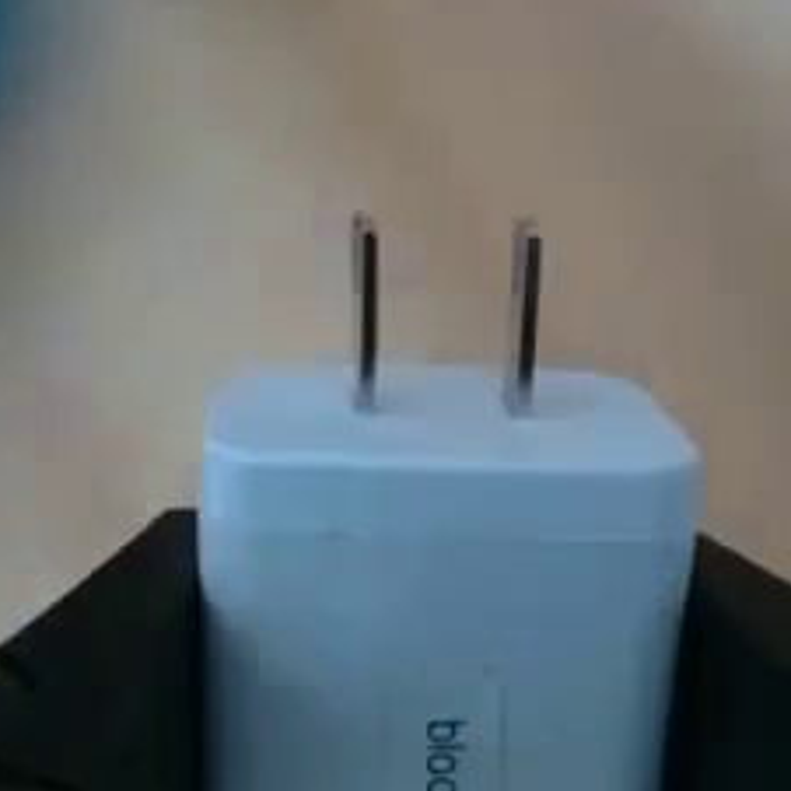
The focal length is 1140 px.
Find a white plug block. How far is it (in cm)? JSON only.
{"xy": [446, 652], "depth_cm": 8.7}
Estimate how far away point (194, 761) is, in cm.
8.9
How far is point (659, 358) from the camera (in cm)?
18.8
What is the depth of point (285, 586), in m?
0.086
